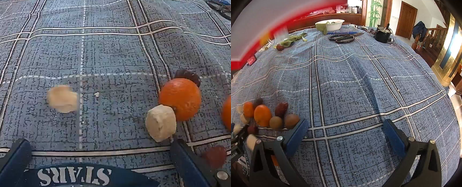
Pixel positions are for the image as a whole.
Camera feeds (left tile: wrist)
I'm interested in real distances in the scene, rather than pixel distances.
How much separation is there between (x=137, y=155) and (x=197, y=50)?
0.135 meters

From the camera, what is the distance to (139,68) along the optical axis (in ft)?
0.519

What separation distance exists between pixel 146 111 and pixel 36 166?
0.092 meters

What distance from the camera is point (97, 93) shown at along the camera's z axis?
13.8cm

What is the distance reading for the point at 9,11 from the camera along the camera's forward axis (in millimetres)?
228

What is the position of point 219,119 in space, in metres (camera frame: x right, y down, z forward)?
(0.097, 0.024, 0.130)

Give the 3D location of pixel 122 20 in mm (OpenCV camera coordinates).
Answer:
(11, -100, 212)

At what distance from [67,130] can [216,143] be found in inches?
4.75

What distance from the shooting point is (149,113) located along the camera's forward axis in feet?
0.369

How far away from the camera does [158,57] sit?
0.172m

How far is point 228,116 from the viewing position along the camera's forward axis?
118 mm

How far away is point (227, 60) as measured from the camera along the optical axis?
18.4cm

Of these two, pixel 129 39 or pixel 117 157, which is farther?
pixel 129 39

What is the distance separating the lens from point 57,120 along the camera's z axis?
12.0 cm

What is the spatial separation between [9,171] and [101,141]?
2.57 inches

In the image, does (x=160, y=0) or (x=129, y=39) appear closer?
(x=129, y=39)

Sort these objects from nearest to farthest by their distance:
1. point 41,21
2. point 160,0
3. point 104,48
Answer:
point 104,48 < point 41,21 < point 160,0
